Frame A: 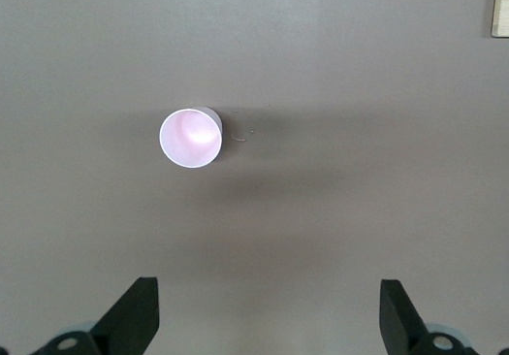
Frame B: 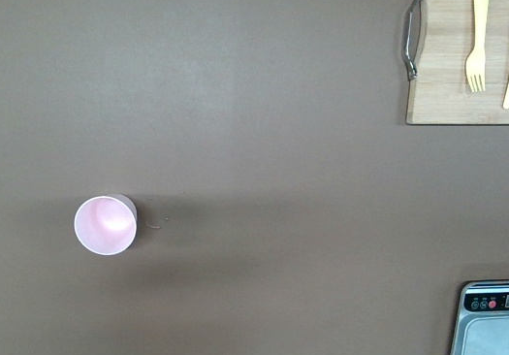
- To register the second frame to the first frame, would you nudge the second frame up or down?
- up
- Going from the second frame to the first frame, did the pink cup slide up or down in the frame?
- up
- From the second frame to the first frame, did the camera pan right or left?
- left
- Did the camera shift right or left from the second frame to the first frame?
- left
